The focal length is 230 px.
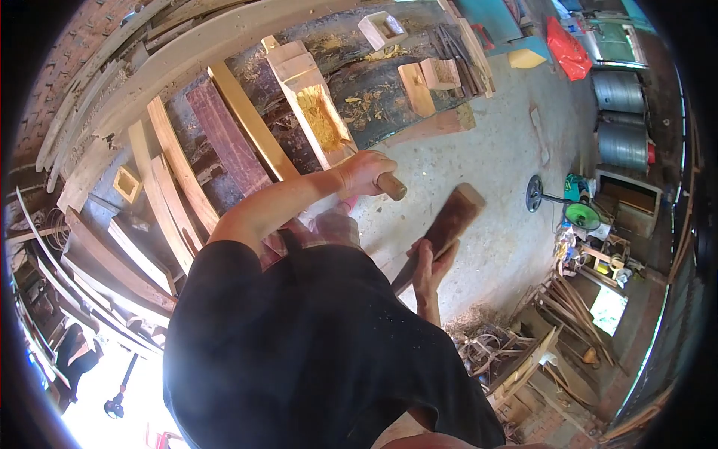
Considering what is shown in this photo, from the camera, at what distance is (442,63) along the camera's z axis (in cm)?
50.3

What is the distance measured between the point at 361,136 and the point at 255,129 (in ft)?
0.842

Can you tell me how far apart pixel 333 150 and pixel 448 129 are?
49.7cm

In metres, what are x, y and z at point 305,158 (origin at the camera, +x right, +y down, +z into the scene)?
(-0.127, -0.157, 0.515)

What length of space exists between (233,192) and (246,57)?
1.099ft

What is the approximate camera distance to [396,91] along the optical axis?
534 millimetres

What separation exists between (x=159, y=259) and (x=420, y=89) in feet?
2.736

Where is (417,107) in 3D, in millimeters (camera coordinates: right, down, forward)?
(156, -314, 543)

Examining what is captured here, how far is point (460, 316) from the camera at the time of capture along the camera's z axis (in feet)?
6.521

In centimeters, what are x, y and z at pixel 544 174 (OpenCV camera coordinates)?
(209.1, -58.1, 193.5)

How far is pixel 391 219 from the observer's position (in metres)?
1.407

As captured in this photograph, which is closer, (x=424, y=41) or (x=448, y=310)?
(x=424, y=41)

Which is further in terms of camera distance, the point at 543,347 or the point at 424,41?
the point at 543,347

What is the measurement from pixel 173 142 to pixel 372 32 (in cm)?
55.0

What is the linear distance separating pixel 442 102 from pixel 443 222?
459 millimetres

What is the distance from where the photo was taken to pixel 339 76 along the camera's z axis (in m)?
0.477

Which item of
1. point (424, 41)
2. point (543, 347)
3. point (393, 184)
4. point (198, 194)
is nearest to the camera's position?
point (393, 184)

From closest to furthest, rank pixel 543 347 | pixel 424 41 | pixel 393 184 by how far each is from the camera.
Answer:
pixel 393 184 < pixel 424 41 < pixel 543 347

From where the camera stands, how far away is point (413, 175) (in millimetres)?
1374

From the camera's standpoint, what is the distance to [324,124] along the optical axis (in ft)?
1.602

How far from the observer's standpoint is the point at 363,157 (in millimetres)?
411

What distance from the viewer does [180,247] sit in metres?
0.447

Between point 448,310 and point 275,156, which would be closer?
point 275,156
